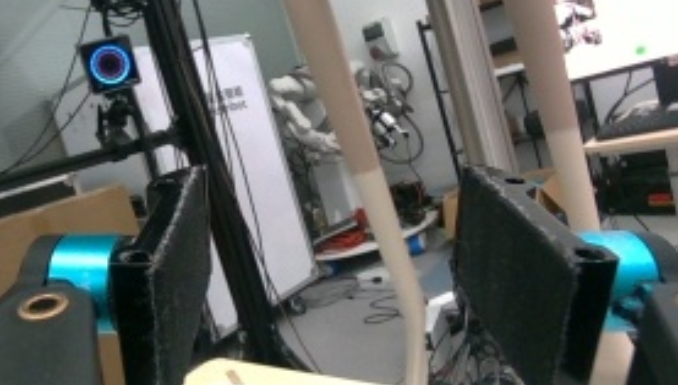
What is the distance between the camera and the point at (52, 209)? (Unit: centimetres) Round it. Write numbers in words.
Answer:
one hundred eighty-five centimetres
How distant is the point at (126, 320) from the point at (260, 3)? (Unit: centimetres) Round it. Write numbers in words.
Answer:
three hundred fifty-six centimetres
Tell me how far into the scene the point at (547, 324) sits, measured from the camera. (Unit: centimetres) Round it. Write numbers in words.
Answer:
eight centimetres
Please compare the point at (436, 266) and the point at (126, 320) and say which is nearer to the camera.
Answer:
the point at (126, 320)
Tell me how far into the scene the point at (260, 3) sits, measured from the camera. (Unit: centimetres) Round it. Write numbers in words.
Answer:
three hundred thirty-seven centimetres
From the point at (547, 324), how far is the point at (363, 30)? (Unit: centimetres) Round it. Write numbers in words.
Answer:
three hundred forty-six centimetres
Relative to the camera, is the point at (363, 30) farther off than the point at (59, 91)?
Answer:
yes
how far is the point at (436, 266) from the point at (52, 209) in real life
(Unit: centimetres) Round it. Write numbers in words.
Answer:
one hundred seventy-six centimetres
